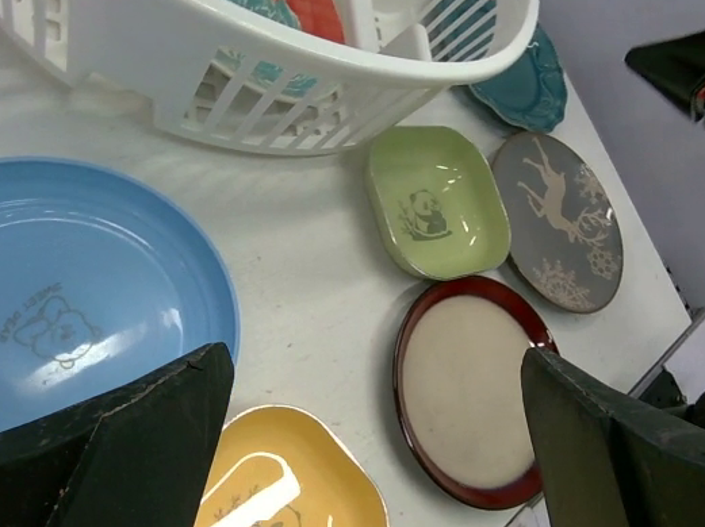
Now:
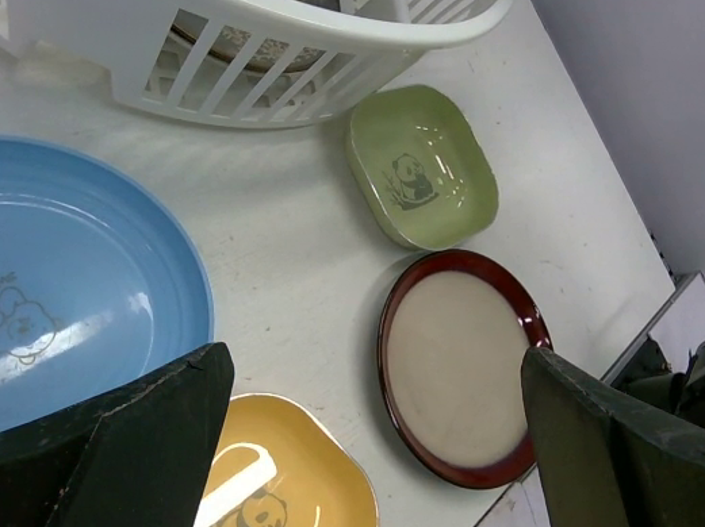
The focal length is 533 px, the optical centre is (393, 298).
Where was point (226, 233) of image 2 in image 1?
[253, 252]
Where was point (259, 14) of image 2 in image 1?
[294, 53]
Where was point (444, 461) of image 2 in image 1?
[456, 481]
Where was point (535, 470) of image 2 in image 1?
[546, 496]
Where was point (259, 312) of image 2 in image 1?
[281, 329]
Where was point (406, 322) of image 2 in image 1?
[422, 343]
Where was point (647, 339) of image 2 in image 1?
[662, 371]
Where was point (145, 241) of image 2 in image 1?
[178, 257]
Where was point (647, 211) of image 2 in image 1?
[663, 244]
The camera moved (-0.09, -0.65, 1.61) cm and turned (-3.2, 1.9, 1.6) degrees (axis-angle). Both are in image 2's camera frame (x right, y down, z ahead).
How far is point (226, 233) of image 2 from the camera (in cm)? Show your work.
In image 1: (253, 252)
Lens distortion: small
Corrected for the turn = (253, 252) rotated by (3.2, -1.9, -1.6) degrees = (231, 226)
Shift in y = 226 - 233 = -7 px, too small to triangulate
Depth by eye ≈ 37.3 cm
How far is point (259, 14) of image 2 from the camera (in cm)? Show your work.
In image 1: (294, 53)
Lens distortion: small
Corrected for the turn = (294, 53) rotated by (3.2, -1.9, -1.6) degrees = (265, 17)
Shift in x = 265 - 259 = 6 px, too small to triangulate
Depth by eye ≈ 24.1 cm
